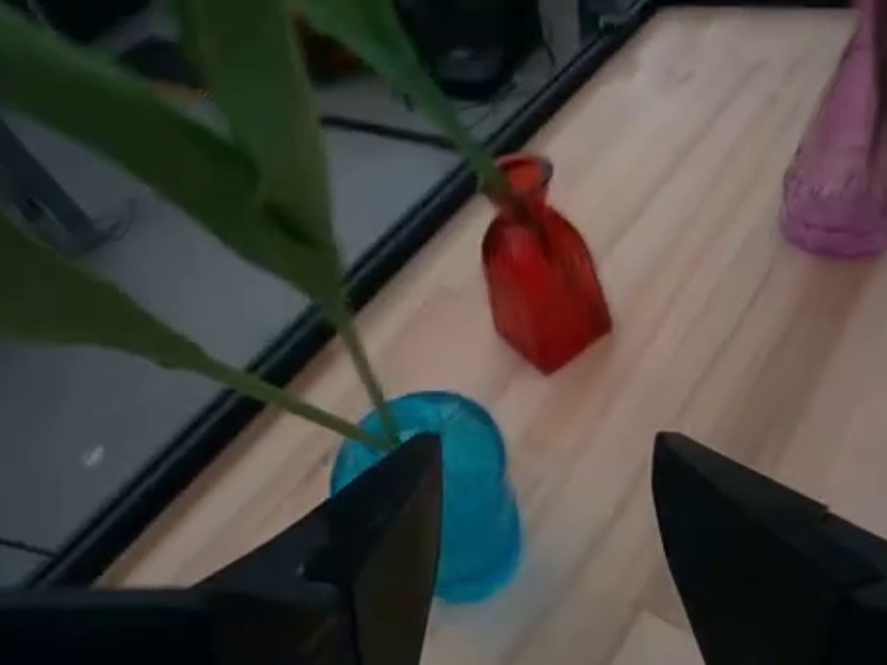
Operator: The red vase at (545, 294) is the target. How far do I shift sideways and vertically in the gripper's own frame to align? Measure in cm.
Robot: right: 1.5, then down: 2.6
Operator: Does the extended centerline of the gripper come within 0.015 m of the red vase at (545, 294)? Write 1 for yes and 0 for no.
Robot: 0
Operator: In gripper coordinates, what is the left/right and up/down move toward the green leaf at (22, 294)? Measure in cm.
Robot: left: 9.4, then up: 2.8
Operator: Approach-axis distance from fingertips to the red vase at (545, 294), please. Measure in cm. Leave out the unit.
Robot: 22.1
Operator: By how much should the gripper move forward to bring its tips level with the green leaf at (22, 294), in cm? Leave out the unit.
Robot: 1.0
